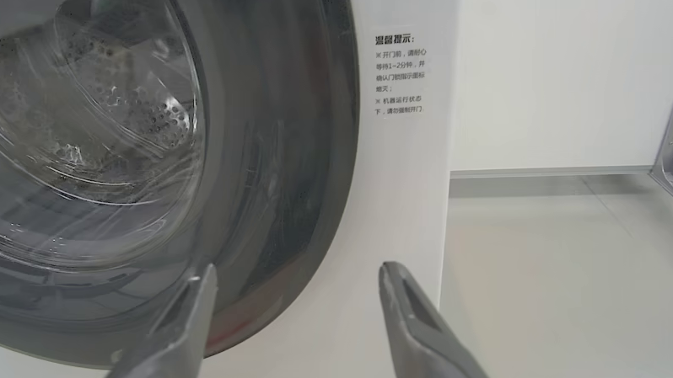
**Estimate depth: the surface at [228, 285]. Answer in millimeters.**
311 mm

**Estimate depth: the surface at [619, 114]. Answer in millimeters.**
911 mm

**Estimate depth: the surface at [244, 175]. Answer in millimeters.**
274 mm

